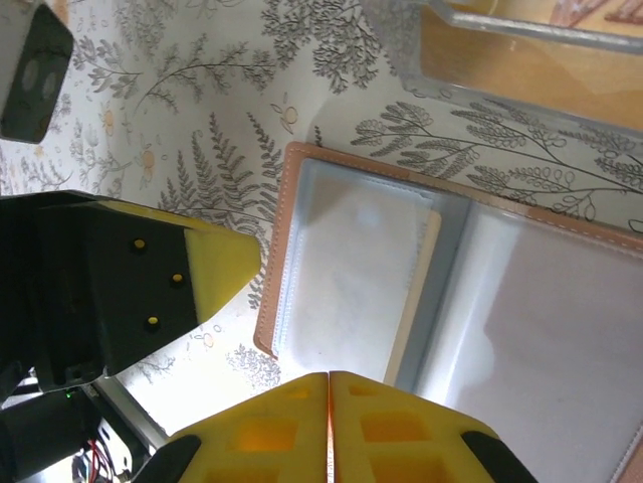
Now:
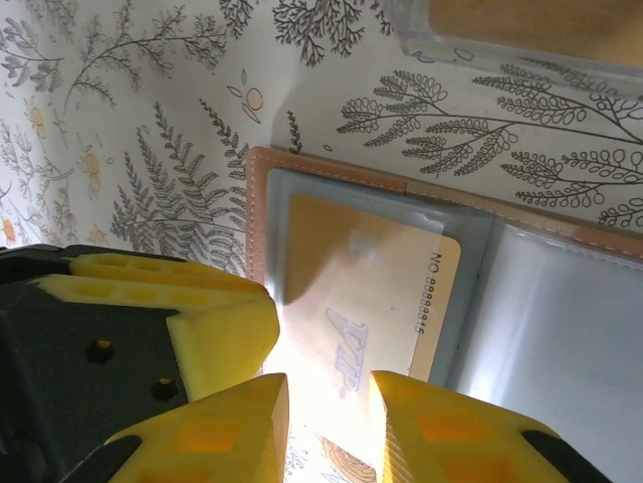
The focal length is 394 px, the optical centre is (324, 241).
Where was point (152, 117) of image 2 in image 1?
[206, 124]
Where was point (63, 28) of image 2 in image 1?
[147, 50]
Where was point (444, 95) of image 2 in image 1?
[430, 121]
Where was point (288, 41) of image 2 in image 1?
[322, 74]
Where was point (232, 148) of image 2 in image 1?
[268, 152]
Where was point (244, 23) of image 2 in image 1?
[291, 59]
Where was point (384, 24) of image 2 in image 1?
[392, 68]
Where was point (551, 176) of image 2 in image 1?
[501, 185]
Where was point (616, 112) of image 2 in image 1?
[545, 141]
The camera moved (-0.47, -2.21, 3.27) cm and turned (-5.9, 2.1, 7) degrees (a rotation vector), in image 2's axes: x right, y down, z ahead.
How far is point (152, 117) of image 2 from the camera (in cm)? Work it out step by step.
Same point in image 1: (206, 124)
Lens distortion: small
With the camera's turn undone = (206, 124) rotated by (5.9, -2.1, -7) degrees = (169, 94)
Disparity in y = 94 - 117 = -23 px
Pixels from centre = 94 - 241 = -147 px
Depth = (focal length · move down - pixels from centre · move ahead) / disparity = (394 · (-2.21) - (-147) · 3.27) / (-23) = (-870.74 - (-480.69)) / (-23) = -390.05 / (-23) = 17.0 cm
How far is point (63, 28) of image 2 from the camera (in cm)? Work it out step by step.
Same point in image 1: (147, 50)
Lens distortion: small
With the camera's turn undone = (147, 50) rotated by (5.9, -2.1, -7) degrees = (92, 19)
Disparity in x = 92 - 63 = 29 px
Pixels from centre = 92 - 324 = -232 px
Depth = (focal length · move right - pixels from centre · move ahead) / disparity = (394 · (-0.47) - (-232) · 3.27) / 29 = (-185.18 - (-758.64)) / 29 = 573.46 / 29 = 19.8 cm
